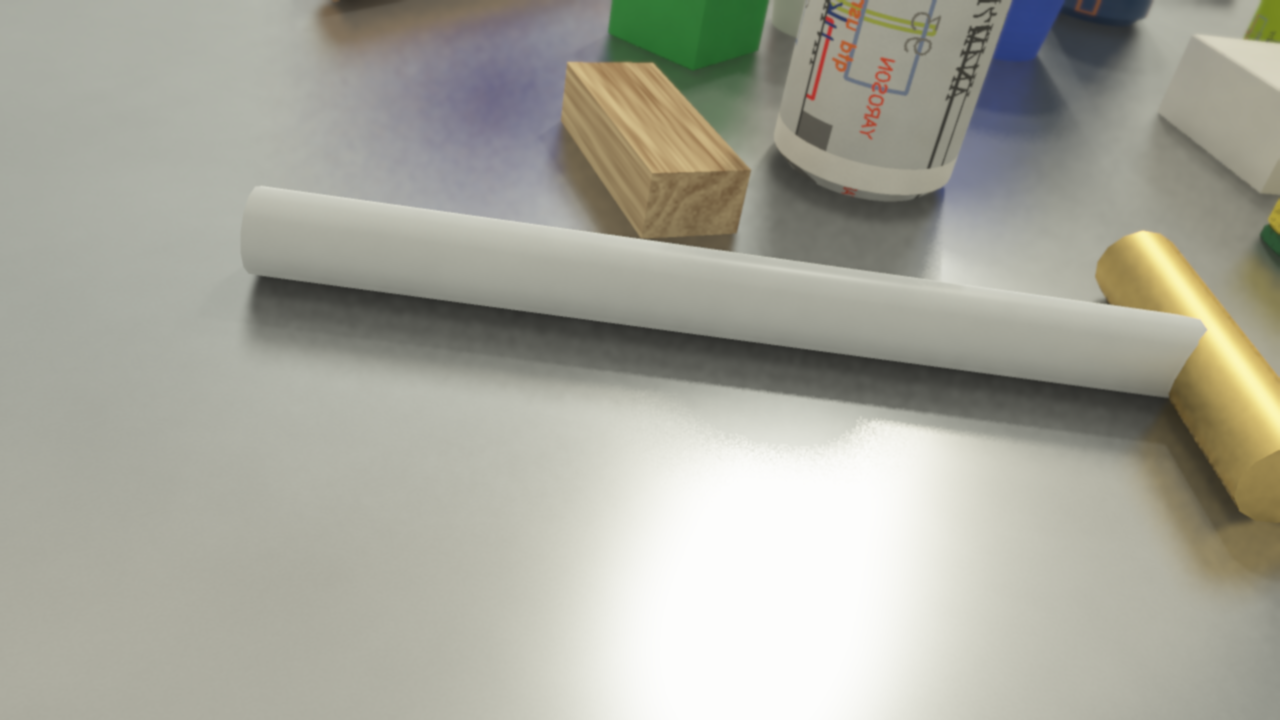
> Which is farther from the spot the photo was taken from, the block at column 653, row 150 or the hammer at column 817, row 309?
block
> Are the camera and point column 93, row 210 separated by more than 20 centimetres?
yes
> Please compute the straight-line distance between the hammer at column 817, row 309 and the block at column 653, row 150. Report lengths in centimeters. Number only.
9
